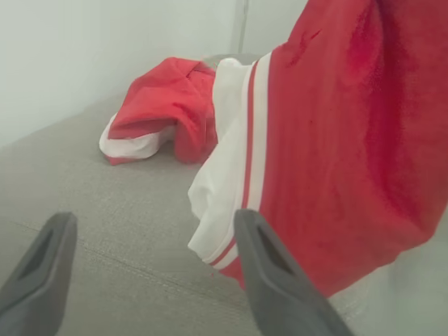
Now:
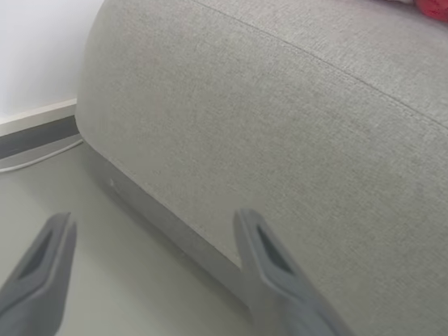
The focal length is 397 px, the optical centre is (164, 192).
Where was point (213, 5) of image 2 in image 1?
[3, 214]
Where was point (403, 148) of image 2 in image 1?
[157, 308]
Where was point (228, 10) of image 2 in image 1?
[15, 217]
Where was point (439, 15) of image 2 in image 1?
[185, 163]
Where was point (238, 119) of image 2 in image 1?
hidden
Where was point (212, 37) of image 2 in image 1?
[7, 244]
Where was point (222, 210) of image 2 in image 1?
out of view
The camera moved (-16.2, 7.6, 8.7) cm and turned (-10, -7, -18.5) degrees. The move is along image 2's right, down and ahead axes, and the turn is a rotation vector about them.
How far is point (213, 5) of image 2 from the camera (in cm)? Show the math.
In image 1: (3, 214)
Lens distortion: small
Corrected for the turn = (3, 214) rotated by (10, 7, 18.5) degrees = (67, 103)
Shift in x = 67 - 213 = -146 px
Pixels from centre = 67 - 164 = -97 px
Depth = (focal length * move right - pixels from centre * move ahead) / shift = (397 * (-16.2) - (-97) * 8.7) / (-146) = (-6431.4 - (-843.9)) / (-146) = -5587.5 / (-146) = 38.3 cm
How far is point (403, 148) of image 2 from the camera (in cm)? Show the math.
In image 1: (157, 308)
Lens distortion: small
Corrected for the turn = (157, 308) rotated by (10, 7, 18.5) degrees = (180, 237)
Shift in x = 180 - 403 = -223 px
Pixels from centre = 180 - 164 = 16 px
Depth = (focal length * move right - pixels from centre * move ahead) / shift = (397 * (-16.2) - 16 * 8.7) / (-223) = (-6431.4 - 139.2) / (-223) = -6570.6 / (-223) = 29.5 cm
